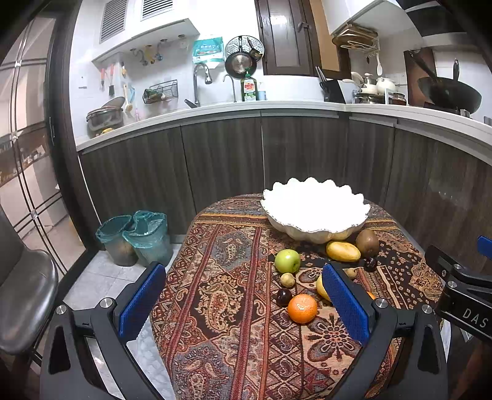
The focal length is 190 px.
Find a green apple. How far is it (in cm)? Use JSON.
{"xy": [287, 260], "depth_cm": 32.3}
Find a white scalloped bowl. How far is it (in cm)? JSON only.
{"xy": [315, 211], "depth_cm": 51.8}
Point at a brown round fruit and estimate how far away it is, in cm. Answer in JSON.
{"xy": [366, 242], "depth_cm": 32.5}
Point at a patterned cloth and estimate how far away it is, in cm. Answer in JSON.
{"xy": [224, 338], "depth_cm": 22.9}
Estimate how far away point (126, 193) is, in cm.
105.1
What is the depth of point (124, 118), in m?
1.168
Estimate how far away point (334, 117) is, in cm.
79.6
